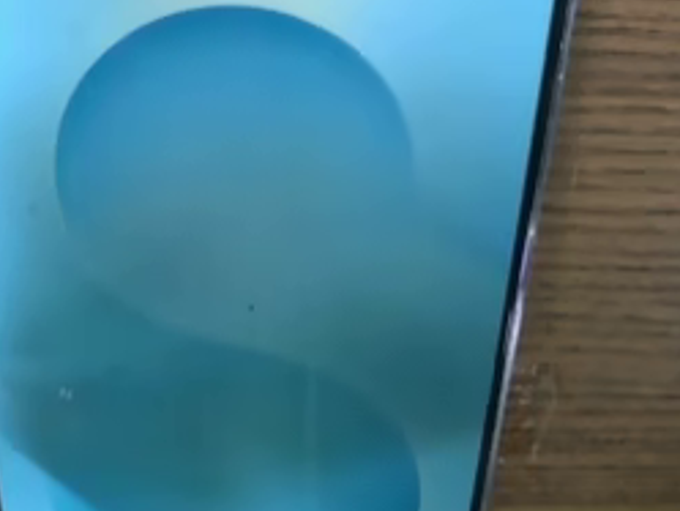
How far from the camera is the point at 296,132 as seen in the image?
9.8 centimetres

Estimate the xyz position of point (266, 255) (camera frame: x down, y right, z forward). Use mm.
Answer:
(0, -9, 106)

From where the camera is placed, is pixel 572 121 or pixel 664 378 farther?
pixel 664 378

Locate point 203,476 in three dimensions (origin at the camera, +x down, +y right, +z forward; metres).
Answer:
(0.030, -0.019, 0.122)

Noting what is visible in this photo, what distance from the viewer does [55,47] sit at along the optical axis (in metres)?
0.091

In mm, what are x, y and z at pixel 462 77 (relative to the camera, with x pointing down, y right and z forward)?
(-19, 13, 95)

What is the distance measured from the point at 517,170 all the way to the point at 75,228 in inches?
2.02

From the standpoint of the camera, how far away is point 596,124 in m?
0.109

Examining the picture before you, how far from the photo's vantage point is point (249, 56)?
0.093 meters

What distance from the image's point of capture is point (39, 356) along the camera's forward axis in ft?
0.363

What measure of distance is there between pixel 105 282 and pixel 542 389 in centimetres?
6.4

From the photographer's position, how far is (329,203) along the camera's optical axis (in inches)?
4.04

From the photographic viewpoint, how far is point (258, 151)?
9.9 cm

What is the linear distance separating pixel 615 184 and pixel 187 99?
0.182 ft

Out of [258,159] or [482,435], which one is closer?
[258,159]

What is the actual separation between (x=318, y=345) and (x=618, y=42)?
0.052 meters

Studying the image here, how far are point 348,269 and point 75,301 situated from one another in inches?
1.31

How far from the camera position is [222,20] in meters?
0.091

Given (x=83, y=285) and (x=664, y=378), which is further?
(x=664, y=378)

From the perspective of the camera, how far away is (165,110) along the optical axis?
0.314ft

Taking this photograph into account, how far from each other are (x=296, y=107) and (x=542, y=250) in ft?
0.134
